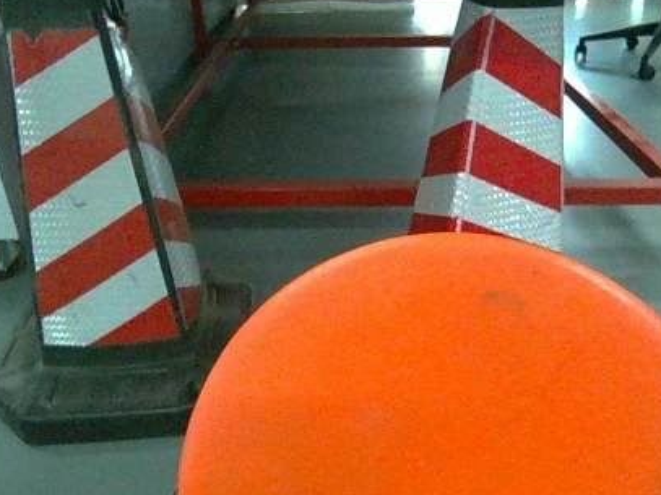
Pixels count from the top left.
From where the picture was taken, the surface at (439, 189) is about 36.6 in away.
The distance from the camera to the surface at (499, 177) is 34.0 in.
Comparing how far the surface at (520, 33) and the surface at (31, 330) are from the camera, the nearer is the surface at (520, 33).
The distance between the lens and the surface at (28, 55) is 29.7 in.
